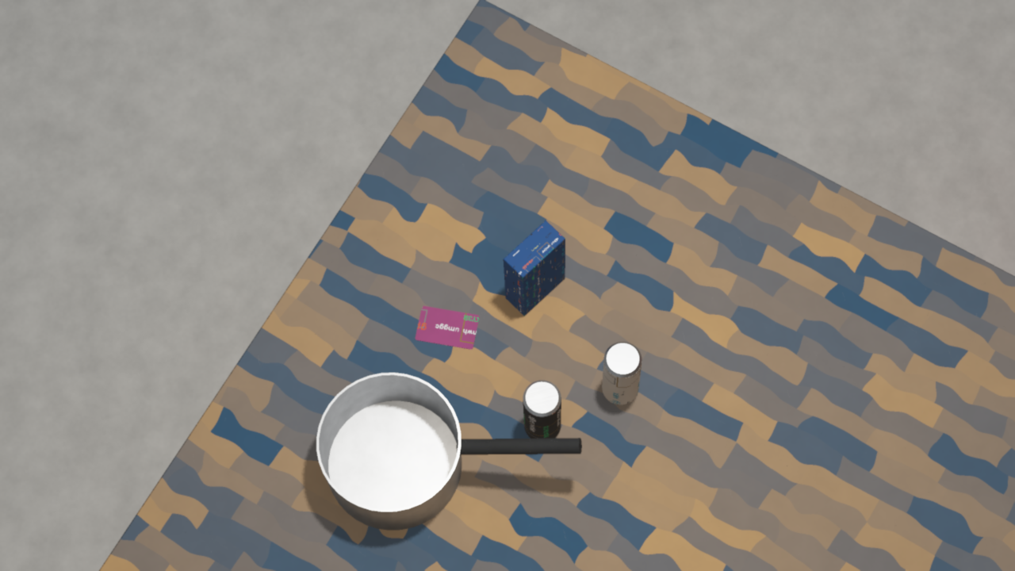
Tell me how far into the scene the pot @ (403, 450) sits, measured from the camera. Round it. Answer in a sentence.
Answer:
That's 3.2m.
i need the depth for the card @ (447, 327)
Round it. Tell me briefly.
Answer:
Roughly 3.2m.
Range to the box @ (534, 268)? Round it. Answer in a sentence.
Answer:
The depth is 3.1m.
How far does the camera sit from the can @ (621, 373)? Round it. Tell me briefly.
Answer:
3.1m.
